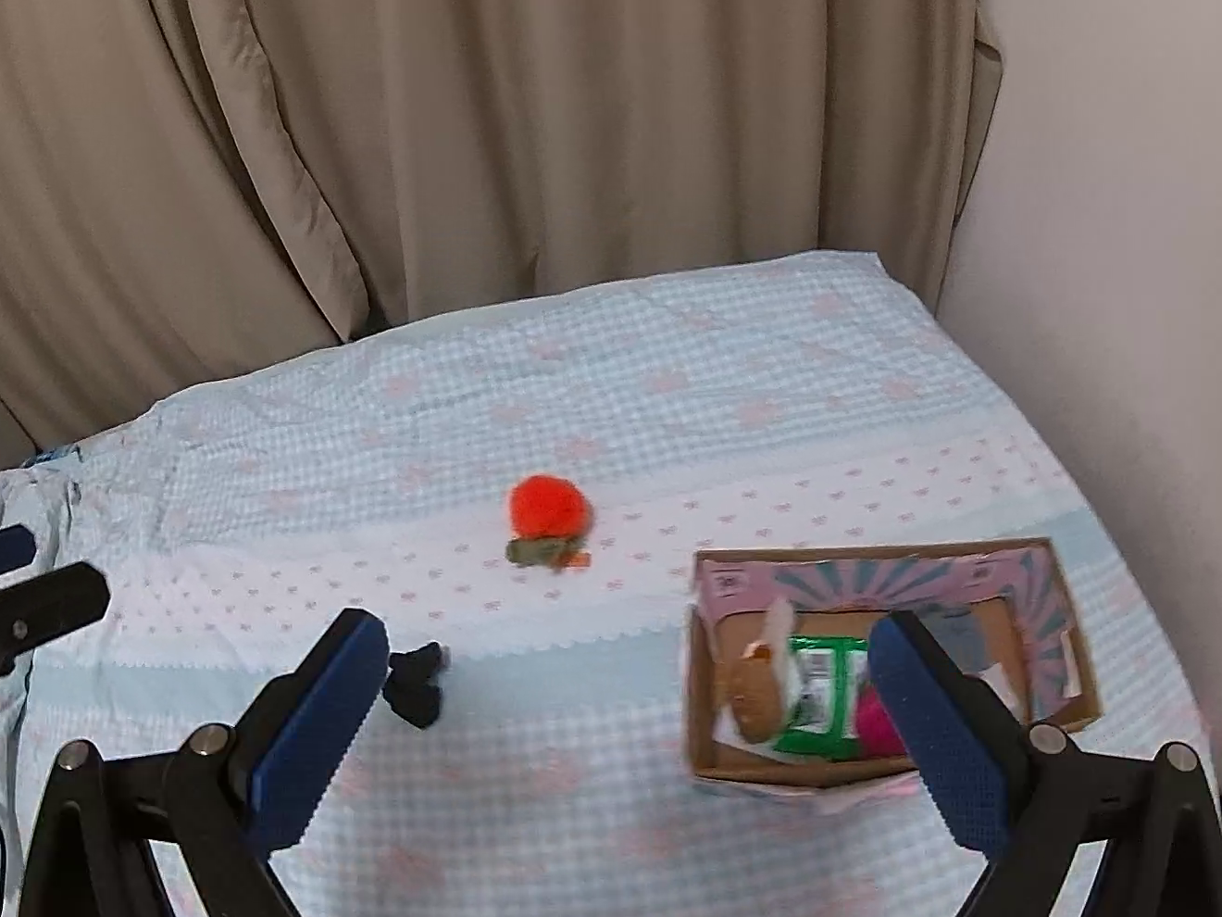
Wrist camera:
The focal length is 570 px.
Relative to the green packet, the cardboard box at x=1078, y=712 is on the right in the image.
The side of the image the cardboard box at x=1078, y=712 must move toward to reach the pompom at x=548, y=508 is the left.
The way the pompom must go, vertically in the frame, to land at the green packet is down.
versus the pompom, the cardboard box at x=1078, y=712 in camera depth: closer
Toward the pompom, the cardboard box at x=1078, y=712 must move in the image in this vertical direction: up.
